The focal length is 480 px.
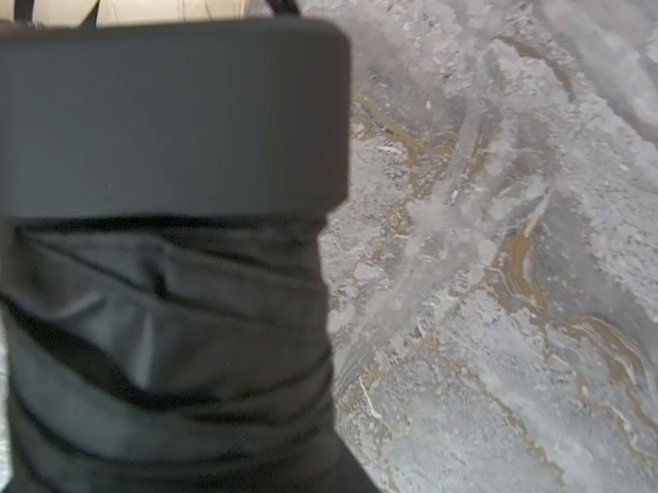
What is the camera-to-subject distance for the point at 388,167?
0.713ft

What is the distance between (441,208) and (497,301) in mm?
42

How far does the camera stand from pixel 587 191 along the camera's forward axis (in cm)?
23.5

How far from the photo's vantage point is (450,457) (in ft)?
0.75

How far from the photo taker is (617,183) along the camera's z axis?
0.780 feet

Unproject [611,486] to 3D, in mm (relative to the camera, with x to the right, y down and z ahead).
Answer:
(105, 86, 241)

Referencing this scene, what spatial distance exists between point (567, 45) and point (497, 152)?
53mm

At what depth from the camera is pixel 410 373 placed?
223 mm

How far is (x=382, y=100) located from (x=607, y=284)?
11.5cm

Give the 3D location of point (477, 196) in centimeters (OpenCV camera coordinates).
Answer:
(5.9, -2.1, 22.6)

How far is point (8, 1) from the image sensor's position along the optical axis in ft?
0.51

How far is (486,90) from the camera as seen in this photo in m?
0.23

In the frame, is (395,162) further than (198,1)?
Yes

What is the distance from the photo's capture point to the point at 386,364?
0.723ft

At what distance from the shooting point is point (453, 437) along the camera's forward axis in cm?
22.7

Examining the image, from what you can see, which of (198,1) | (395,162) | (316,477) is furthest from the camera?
(395,162)

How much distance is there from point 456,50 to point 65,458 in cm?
21.4

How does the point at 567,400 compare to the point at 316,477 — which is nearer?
the point at 316,477

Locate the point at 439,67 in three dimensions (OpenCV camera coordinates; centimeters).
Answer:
(4.6, -7.4, 22.0)

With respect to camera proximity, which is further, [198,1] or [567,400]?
[567,400]

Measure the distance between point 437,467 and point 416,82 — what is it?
5.92 inches

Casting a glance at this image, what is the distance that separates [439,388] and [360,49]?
0.453ft

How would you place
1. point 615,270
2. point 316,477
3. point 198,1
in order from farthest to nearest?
point 615,270
point 198,1
point 316,477
